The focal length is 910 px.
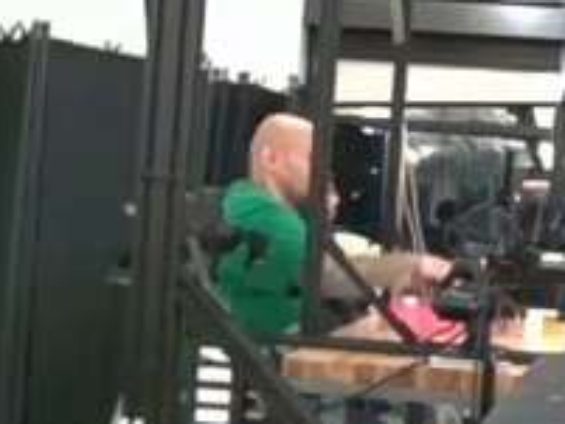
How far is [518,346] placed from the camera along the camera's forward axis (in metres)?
1.88

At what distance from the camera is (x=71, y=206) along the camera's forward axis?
3405mm

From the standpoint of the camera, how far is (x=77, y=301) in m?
3.44

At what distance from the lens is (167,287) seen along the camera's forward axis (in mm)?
811

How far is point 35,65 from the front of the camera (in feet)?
10.81

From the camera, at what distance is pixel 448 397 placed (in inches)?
68.52

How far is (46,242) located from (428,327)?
174.1 cm

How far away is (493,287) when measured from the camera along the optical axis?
1.80m

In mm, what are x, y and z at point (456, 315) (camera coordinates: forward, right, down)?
(1723, 331, 198)

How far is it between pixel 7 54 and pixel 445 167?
1.87 meters

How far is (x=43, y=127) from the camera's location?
331.9 cm

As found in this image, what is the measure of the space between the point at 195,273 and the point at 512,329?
137.6 cm

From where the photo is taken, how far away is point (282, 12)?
12.983 ft

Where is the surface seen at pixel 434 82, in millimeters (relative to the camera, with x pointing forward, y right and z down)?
(4366, 726, -620)

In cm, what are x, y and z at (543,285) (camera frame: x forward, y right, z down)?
(214.4, 62.7, 17.6)

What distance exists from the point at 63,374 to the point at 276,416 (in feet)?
8.98
